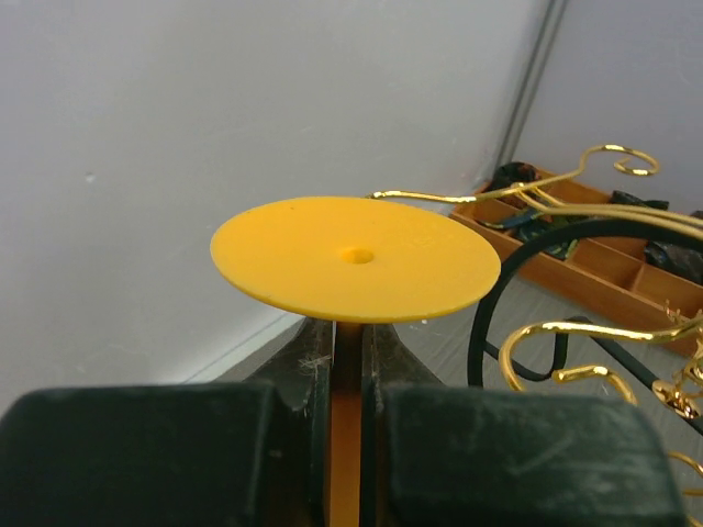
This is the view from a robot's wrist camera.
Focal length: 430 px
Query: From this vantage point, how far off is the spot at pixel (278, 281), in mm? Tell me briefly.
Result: I'd say 94 millimeters.
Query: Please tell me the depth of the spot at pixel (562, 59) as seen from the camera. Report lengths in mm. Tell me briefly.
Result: I'd estimate 702 millimeters.
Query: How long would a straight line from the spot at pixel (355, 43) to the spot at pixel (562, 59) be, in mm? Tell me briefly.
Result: roughly 472 millimeters
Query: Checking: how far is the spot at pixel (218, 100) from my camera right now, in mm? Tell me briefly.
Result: 326 millimeters from the camera.
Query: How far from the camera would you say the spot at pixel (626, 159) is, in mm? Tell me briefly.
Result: That's 699 millimeters.
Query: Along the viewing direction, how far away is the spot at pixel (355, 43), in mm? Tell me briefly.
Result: Depth: 406 millimeters.
